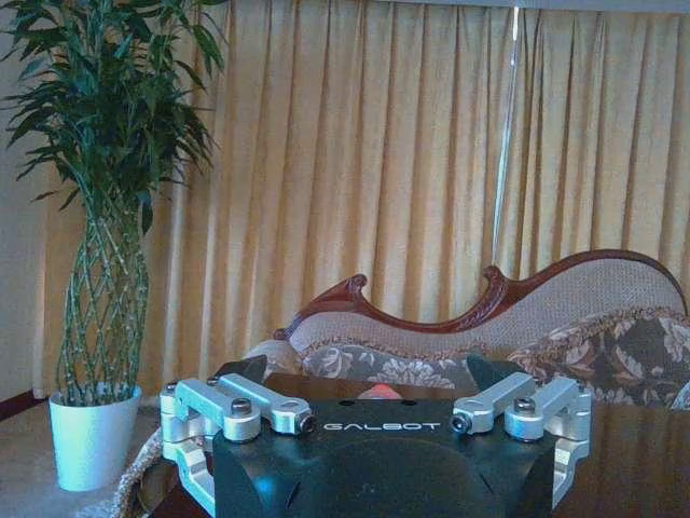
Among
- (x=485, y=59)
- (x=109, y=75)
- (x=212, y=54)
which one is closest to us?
(x=109, y=75)

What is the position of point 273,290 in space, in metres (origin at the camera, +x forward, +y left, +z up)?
(2.358, 0.410, -0.148)

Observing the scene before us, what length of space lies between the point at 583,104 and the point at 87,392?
2767mm

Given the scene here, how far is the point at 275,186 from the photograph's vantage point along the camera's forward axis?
7.632 ft

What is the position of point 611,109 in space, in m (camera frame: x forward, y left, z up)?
(2.268, -1.425, 0.832)

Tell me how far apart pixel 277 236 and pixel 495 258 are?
1179 millimetres

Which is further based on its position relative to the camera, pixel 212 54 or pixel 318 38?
pixel 318 38

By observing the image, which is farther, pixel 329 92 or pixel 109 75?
pixel 329 92

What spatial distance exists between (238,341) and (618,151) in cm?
231.7

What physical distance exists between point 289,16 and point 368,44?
1.500 ft

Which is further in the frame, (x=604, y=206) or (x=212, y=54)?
(x=604, y=206)

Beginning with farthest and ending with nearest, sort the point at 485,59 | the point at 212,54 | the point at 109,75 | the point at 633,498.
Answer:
the point at 485,59 → the point at 212,54 → the point at 109,75 → the point at 633,498

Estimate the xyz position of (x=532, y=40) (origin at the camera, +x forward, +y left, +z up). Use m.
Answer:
(2.263, -0.992, 1.201)

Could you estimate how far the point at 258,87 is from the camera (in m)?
2.31

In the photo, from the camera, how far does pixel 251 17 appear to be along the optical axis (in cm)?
230.4

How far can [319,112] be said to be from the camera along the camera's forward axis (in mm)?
2306

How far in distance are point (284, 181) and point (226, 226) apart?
0.40 metres

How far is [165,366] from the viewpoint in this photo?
7.768ft

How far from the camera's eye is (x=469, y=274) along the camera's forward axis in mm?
2262

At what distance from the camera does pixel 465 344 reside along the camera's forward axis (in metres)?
1.64

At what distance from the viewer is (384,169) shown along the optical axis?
7.523 feet

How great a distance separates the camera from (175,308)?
7.649ft

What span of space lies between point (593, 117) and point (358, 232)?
4.631 feet
